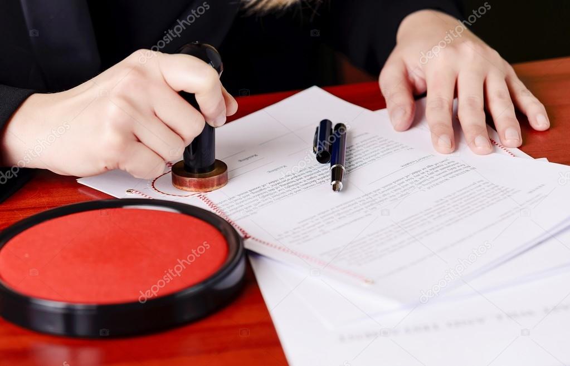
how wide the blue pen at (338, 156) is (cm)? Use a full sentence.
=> To grasp the blue pen at (338, 156), the gripper must open about 1.1 cm.
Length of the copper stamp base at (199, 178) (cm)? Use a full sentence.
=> In real life, the copper stamp base at (199, 178) is about 3.8 cm long.
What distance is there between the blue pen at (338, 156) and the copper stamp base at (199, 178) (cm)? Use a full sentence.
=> In the real scene, the blue pen at (338, 156) and the copper stamp base at (199, 178) are separated by 10.1 cm, point to point.
